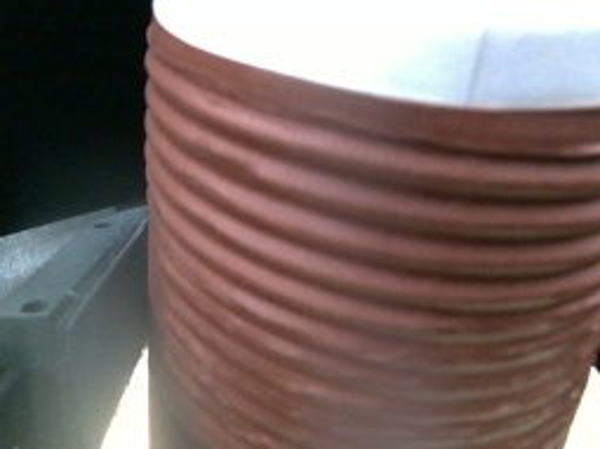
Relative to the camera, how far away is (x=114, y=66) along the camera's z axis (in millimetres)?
1158

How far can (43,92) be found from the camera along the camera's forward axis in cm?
113.5

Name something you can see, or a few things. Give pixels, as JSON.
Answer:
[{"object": "top cup", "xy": [401, 215]}]

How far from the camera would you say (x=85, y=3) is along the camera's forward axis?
1.057 m

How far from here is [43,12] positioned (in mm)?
1036

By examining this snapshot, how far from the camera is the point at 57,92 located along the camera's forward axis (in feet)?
3.770

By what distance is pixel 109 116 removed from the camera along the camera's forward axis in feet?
4.016

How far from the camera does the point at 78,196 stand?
1.329 meters

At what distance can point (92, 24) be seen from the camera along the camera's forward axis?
1.088m
